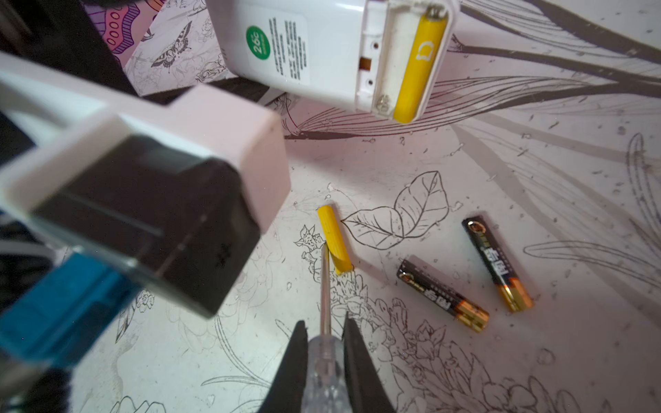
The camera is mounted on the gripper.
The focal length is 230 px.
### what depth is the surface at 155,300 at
~20.6 centimetres

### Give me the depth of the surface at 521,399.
~10.4 centimetres

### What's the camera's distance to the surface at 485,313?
~11.0 centimetres

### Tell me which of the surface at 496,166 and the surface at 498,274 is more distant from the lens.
The surface at 496,166

